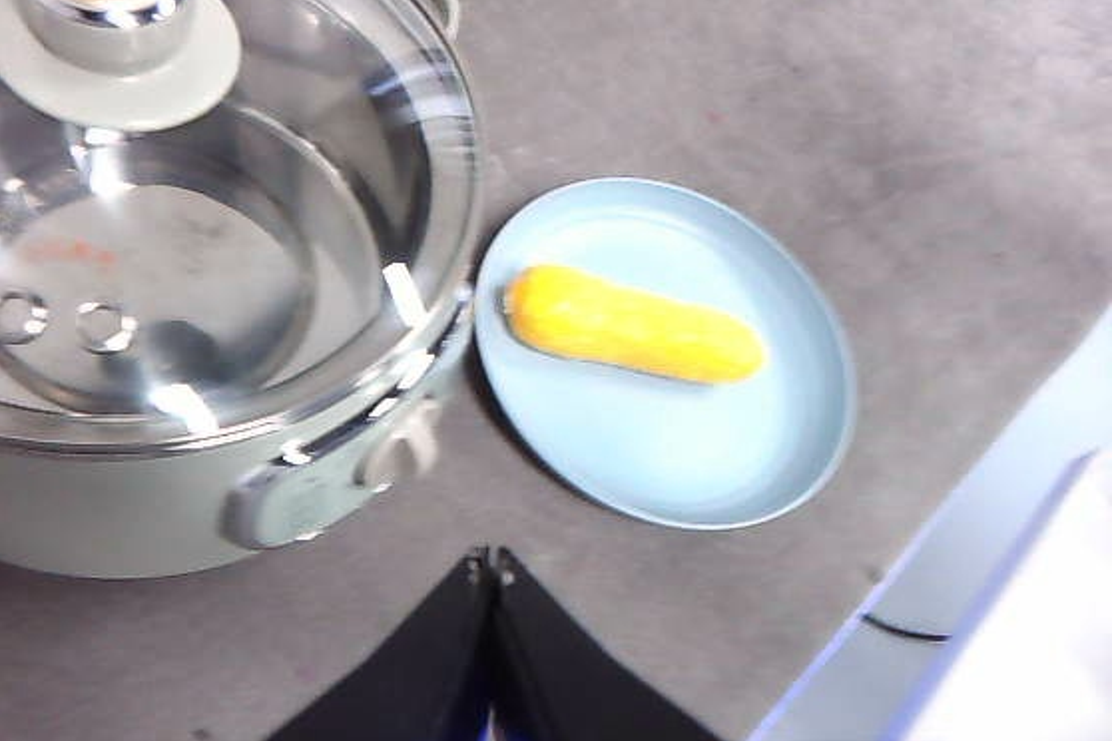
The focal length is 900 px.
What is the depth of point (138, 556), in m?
0.314
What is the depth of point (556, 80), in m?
0.548
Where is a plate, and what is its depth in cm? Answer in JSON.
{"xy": [670, 453], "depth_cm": 44.8}
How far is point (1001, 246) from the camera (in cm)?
58.2
